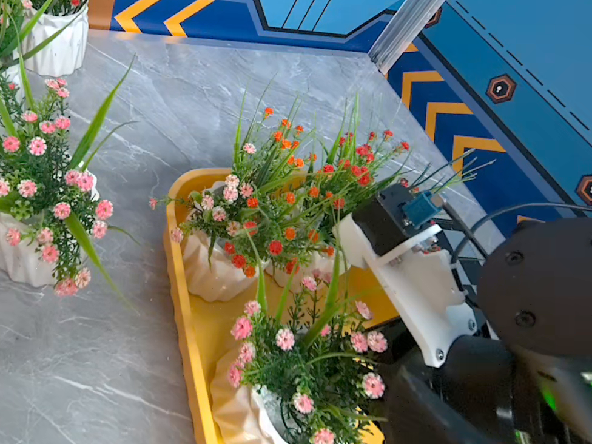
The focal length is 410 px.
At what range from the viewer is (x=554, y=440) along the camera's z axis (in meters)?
0.233

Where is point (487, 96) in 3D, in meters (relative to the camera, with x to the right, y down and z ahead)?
(0.324, -0.216, 0.810)

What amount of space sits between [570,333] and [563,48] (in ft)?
2.273

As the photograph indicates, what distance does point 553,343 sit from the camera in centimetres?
17.1

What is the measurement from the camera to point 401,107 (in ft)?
2.708

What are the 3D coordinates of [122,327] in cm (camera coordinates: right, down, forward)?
(-15.8, 9.0, 35.5)

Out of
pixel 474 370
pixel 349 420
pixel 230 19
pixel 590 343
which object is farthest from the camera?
pixel 230 19

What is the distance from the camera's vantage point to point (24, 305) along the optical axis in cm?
31.7

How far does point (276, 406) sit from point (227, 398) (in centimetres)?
5.5

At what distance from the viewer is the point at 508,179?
0.805 meters

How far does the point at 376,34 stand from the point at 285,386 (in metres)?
0.791

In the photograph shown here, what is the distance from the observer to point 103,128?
449mm

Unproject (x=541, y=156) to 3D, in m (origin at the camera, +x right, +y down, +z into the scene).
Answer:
(0.376, -0.106, 0.767)

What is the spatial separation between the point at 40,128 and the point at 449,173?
0.679m

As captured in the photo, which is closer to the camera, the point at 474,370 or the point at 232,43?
the point at 474,370

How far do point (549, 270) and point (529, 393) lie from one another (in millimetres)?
78

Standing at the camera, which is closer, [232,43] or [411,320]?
[411,320]

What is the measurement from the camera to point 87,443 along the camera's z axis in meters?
0.304

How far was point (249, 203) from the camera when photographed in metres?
0.306

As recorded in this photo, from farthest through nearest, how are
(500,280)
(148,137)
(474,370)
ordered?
(148,137), (474,370), (500,280)

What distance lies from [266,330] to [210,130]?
1.072 ft

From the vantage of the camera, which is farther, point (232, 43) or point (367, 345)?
point (232, 43)

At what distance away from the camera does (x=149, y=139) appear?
478 millimetres
